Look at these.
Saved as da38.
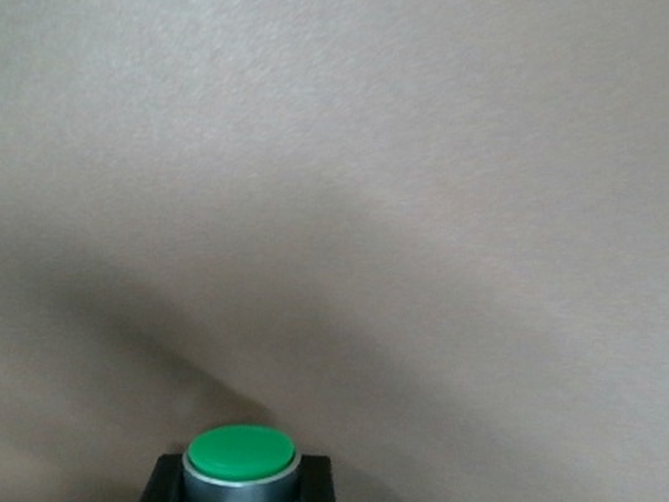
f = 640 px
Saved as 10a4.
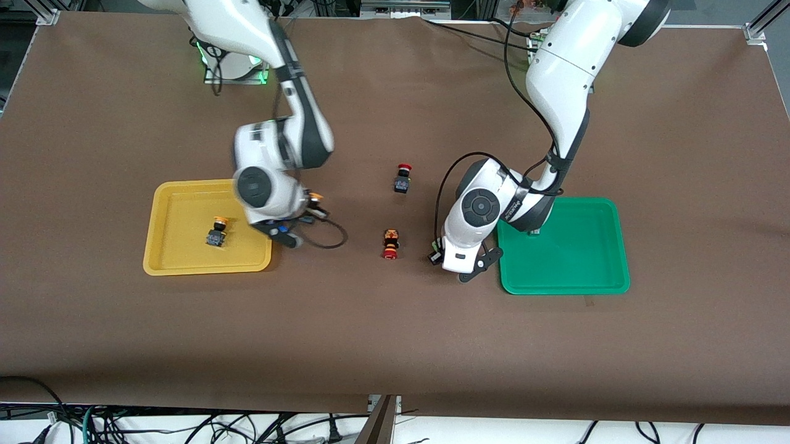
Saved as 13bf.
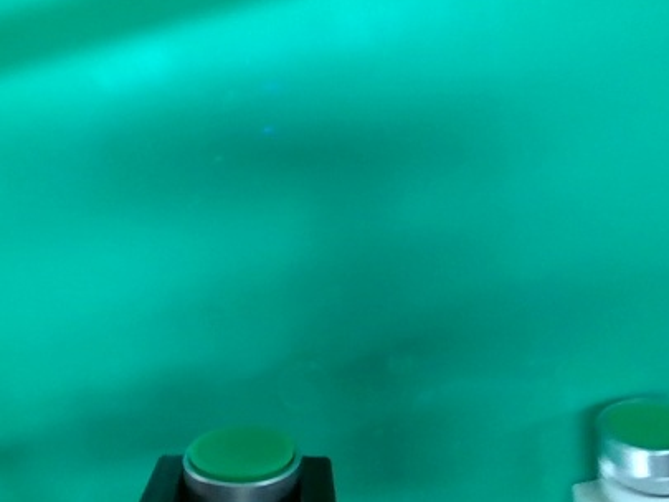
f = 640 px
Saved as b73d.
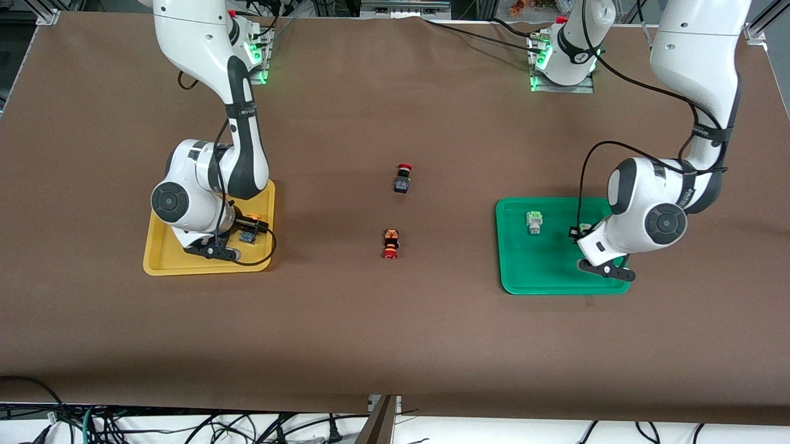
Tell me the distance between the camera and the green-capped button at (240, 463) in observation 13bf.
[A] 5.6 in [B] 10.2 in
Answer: [A]
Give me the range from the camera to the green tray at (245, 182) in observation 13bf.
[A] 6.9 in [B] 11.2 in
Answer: [A]
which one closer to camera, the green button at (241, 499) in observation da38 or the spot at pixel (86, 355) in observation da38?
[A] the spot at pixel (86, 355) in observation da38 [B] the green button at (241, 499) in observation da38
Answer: [B]
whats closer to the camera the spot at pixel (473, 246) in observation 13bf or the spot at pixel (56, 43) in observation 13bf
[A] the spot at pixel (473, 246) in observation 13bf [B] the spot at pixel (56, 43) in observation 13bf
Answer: [B]
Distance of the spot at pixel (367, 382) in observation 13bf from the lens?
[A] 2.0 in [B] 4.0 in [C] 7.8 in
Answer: [C]
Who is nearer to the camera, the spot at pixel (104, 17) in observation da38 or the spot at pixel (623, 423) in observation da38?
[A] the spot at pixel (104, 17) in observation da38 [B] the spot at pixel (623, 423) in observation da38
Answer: [A]
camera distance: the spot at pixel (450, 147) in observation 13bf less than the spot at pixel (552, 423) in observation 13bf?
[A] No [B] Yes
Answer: [B]
